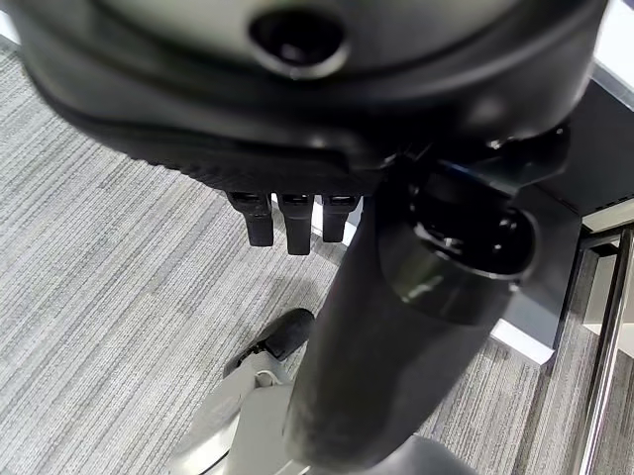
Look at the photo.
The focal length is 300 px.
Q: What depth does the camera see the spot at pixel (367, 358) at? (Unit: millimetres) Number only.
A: 79
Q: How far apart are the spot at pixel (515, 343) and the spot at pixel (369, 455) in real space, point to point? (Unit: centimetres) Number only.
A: 58.4
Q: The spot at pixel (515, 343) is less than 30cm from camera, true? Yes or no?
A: no
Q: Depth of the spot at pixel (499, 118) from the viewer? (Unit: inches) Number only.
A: 2.2
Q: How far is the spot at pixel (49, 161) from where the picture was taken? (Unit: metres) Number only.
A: 0.587
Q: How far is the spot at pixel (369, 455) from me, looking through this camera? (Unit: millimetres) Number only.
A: 97
